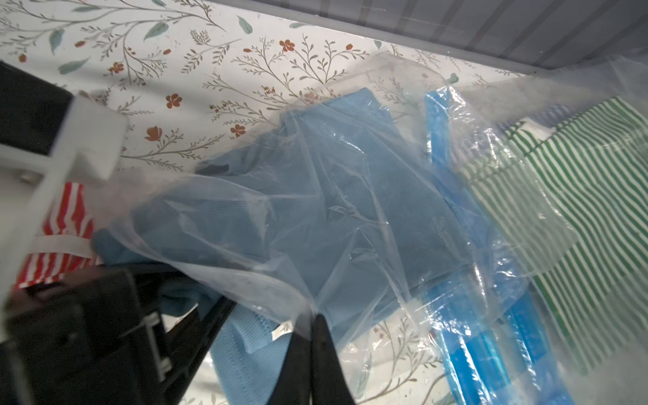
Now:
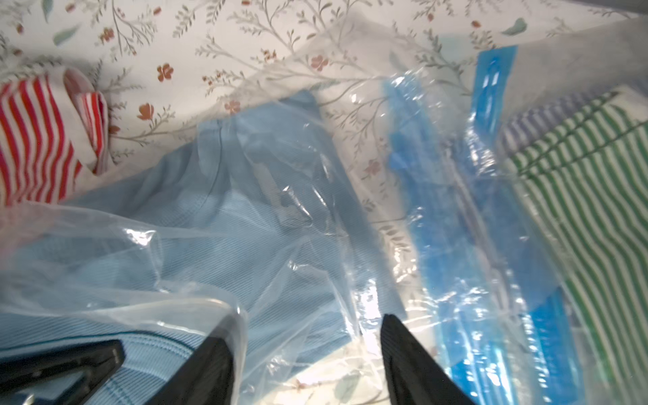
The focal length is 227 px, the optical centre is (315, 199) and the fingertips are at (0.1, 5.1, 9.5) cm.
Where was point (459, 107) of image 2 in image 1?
[422, 132]
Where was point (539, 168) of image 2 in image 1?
[485, 173]
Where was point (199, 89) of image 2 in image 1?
[206, 115]
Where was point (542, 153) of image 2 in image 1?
[485, 163]
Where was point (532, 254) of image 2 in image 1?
[492, 237]
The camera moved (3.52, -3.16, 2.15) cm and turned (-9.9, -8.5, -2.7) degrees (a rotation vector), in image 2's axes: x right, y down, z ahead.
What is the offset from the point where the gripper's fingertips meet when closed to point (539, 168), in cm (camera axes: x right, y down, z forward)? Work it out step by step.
Same point in image 1: (485, 173)
Lens distortion: small
Corrected for the turn = (485, 173) rotated by (9.9, 8.5, 2.7) degrees = (555, 136)
Shift in y = 136 - 168 = -32 px
Pixels from centre = 136 - 199 = -63 px
Depth = (focal length * move down - pixels from centre * move ahead) / shift = (227 * (-3.16) - (-63) * 2.15) / (-32) = (-717.32 - (-135.45)) / (-32) = -581.87 / (-32) = 18.2 cm
Right of the camera ~ 18.1 cm
Down from the camera ~ -2.3 cm
Offset = (right, down, depth) - fingertips = (18.1, -2.3, 18.2) - (0.1, 5.1, 9.5) = (18.0, -7.4, 8.7) cm
Between the fingers? no
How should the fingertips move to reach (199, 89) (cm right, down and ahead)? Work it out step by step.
Same point in image 1: (206, 115)
Lens distortion: small
Corrected for the turn = (206, 115) rotated by (9.9, 8.5, 2.7) degrees = (243, 69)
Shift in x = 243 - 199 = 44 px
Pixels from centre = 243 - 315 = -72 px
Depth = (focal length * move right - pixels from centre * move ahead) / shift = (227 * 3.52 - (-72) * 2.15) / 44 = (799.04 - (-154.8)) / 44 = 953.84 / 44 = 21.7 cm
Right of the camera ~ -11.1 cm
Down from the camera ~ -9.8 cm
Offset = (right, down, depth) - fingertips = (-11.1, -9.8, 21.7) - (0.1, 5.1, 9.5) = (-11.2, -14.9, 12.2) cm
Between the fingers? no
